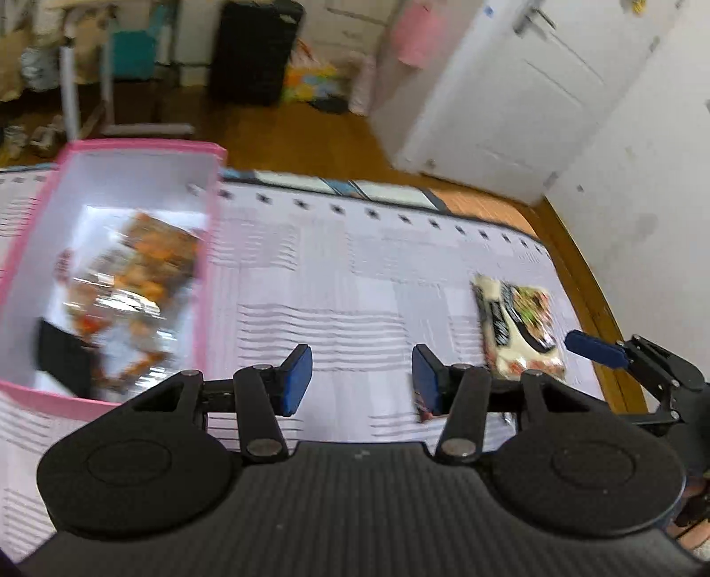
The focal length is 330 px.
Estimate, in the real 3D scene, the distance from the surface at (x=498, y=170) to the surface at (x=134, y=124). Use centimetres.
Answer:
168.1 cm
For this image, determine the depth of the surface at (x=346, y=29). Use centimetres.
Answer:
133.0 cm
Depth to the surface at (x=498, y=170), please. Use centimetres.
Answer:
153.5 cm
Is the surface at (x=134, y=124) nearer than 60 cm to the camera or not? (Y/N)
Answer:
N
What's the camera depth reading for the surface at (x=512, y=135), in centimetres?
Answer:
134.4 cm
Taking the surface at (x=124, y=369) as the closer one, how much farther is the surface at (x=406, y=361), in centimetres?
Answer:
15.6 cm
